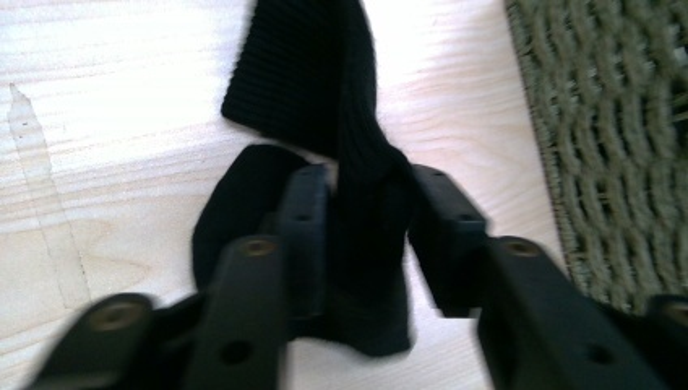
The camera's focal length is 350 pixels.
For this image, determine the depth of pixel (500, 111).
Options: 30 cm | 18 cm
18 cm

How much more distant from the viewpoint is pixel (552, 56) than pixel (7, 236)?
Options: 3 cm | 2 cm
3 cm

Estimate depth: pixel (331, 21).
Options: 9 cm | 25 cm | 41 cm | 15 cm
15 cm

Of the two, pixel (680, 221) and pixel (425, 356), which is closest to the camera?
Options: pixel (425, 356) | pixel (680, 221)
pixel (680, 221)

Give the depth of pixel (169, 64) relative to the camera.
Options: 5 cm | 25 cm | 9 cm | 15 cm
15 cm

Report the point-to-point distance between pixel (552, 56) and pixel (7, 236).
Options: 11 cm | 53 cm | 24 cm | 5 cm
24 cm

